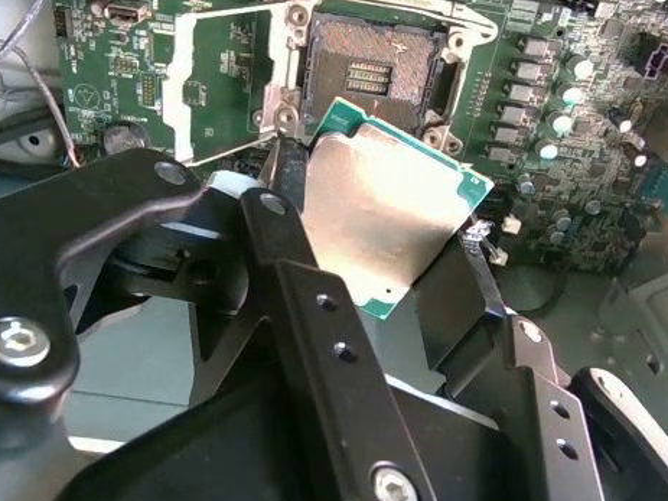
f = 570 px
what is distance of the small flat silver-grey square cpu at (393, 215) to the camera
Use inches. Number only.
5.7
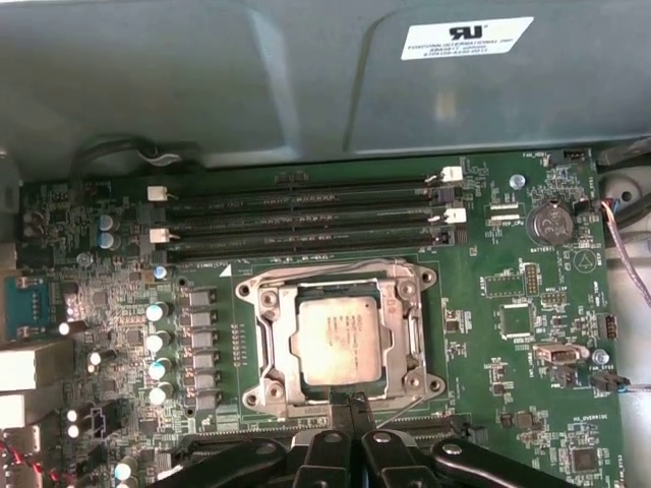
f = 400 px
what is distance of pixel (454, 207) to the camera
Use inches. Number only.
7.7
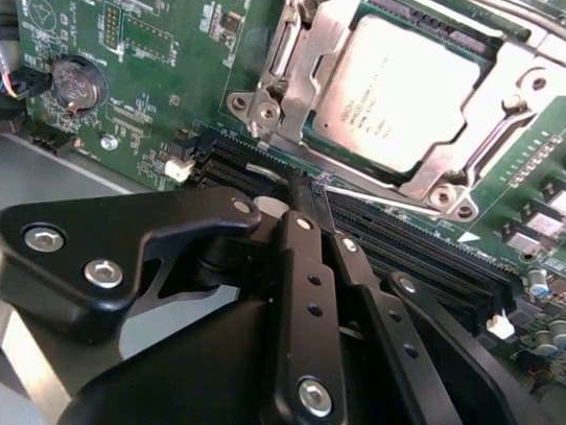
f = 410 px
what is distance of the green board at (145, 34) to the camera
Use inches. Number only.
5.9
